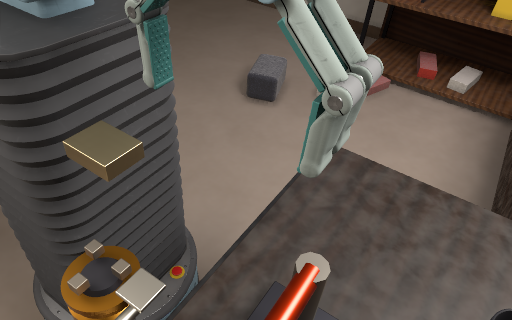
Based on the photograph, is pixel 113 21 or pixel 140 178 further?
pixel 140 178

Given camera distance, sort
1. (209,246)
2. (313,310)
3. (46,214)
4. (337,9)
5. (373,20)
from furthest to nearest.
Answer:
1. (373,20)
2. (209,246)
3. (46,214)
4. (313,310)
5. (337,9)

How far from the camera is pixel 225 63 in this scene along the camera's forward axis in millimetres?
2856

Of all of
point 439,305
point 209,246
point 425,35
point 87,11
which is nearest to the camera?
point 439,305

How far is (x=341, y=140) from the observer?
0.736 ft

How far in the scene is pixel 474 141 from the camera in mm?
2319

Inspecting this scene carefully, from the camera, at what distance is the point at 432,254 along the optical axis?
719 mm

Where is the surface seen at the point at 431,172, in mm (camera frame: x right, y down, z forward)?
(946, 67, 2069)

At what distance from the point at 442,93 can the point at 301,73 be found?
97.7 centimetres

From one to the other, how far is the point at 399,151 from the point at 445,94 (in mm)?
746

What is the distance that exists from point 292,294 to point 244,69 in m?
2.54

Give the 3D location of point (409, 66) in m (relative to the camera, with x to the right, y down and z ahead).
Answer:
(1.153, -0.703, 2.885)

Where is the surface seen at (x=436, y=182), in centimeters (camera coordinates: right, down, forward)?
(94.5, 11.8, 201.1)

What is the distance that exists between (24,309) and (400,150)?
1.94m

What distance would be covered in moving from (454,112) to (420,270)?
219.3 centimetres

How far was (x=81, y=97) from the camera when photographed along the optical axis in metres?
0.68

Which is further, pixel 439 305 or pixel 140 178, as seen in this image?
pixel 140 178

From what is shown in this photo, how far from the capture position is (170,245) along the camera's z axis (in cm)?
118.9

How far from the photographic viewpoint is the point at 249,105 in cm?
244.4

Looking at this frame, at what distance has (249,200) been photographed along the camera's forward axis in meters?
1.82

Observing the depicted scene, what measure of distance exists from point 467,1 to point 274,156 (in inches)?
69.44

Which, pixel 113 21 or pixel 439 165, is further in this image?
pixel 439 165

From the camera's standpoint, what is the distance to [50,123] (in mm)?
658
